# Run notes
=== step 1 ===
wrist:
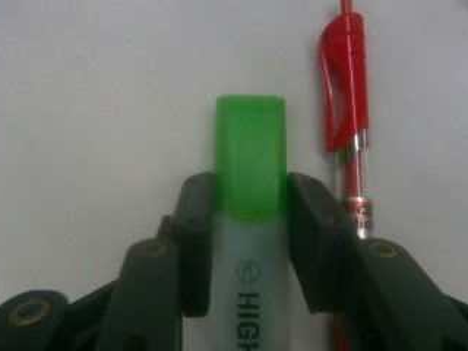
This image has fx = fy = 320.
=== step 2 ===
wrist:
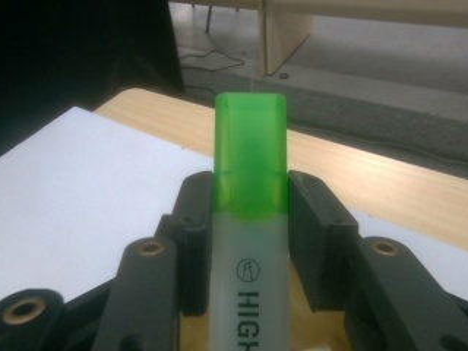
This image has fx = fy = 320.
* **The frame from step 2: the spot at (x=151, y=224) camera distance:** 28.3 centimeters
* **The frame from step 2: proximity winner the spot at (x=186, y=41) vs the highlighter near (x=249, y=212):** the highlighter near (x=249, y=212)
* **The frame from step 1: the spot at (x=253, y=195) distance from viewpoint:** 8.3 centimeters
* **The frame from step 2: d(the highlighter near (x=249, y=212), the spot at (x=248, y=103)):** 3.0 centimeters
